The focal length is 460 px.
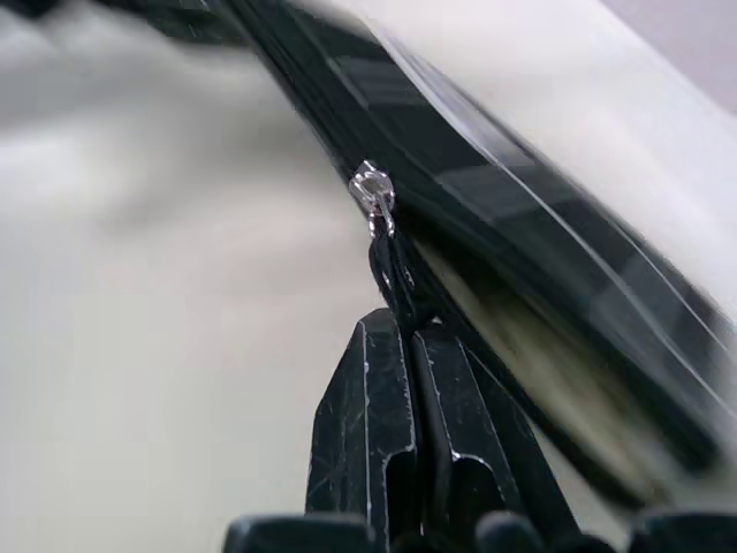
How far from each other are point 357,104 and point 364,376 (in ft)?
0.24

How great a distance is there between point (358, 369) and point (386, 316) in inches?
0.68

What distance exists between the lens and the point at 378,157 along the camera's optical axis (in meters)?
0.10

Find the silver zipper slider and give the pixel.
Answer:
(373,196)

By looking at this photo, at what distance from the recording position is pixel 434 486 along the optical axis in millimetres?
61

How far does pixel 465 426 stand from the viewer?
0.204ft

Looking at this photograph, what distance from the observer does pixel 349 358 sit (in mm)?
74

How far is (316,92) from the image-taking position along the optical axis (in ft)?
0.38

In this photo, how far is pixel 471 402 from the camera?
0.215 ft

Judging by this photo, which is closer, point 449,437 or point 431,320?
point 449,437

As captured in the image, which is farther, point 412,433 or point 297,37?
point 297,37

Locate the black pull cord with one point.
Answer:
(397, 278)

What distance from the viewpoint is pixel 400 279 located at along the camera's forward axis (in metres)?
0.09

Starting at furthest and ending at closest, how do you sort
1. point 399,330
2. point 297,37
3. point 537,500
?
1. point 297,37
2. point 399,330
3. point 537,500

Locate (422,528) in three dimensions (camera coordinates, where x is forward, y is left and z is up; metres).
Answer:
(0.061, -0.008, -0.034)

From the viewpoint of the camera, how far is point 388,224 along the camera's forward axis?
9.0 cm

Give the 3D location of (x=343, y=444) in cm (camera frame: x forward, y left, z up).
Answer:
(6.1, 0.3, -2.3)

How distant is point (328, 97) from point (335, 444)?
8.5 cm
